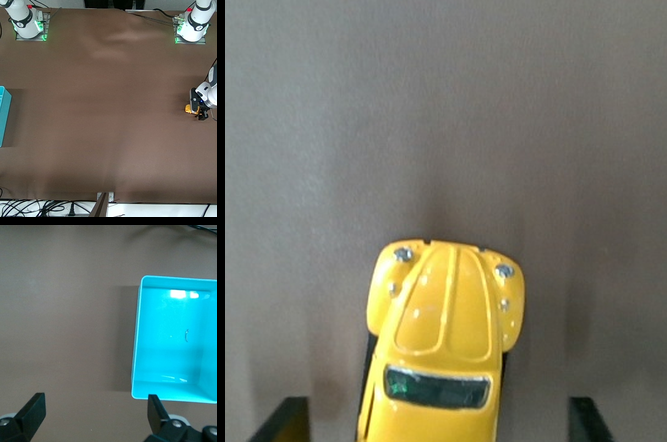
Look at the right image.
Per the wrist feed, pointing the jaws at the car @ (x=439, y=396) needs a move up.
Relative to the camera, the car @ (x=439, y=396) sits at a depth of thirteen centimetres.
